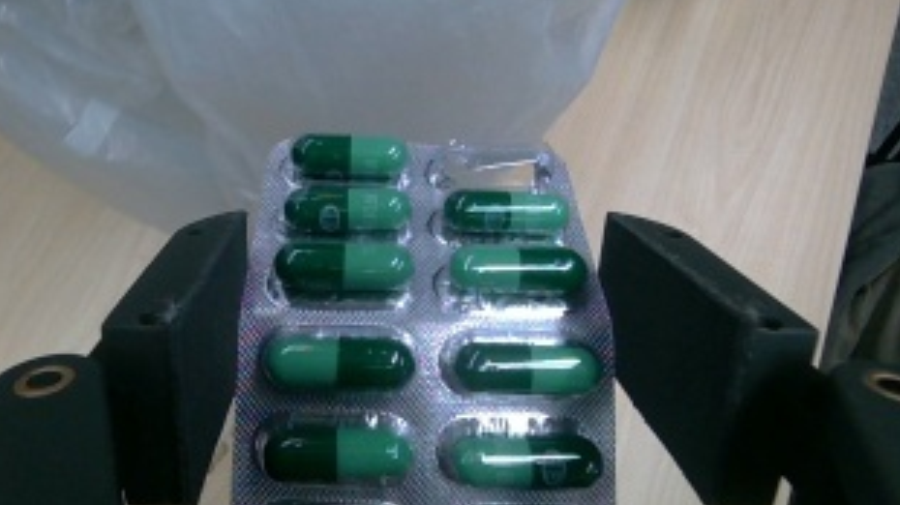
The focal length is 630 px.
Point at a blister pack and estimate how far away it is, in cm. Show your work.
Position in the image: (422, 448)
Opposite edges: (239, 348), (611, 348)
Size in the image = 611 − 239 = 372 px
Actual size ≈ 4.9 cm
Depth = focal length × actual size ÷ size in the image = 630 × 4.9 ÷ 372 = 8.3 cm
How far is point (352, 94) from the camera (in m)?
0.161
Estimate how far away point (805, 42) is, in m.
0.399
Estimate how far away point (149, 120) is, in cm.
18.3
